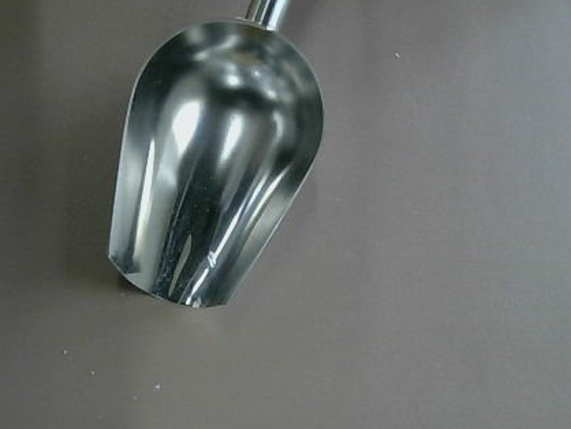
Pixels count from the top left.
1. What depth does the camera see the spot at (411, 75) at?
It's about 14.4 inches away.
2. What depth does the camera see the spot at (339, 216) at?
It's about 13.9 inches away.
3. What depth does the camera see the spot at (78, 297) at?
It's about 13.2 inches away.
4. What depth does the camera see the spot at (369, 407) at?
It's about 13.6 inches away.
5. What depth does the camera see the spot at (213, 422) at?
It's about 13.2 inches away.
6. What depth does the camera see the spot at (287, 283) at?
It's about 13.7 inches away.
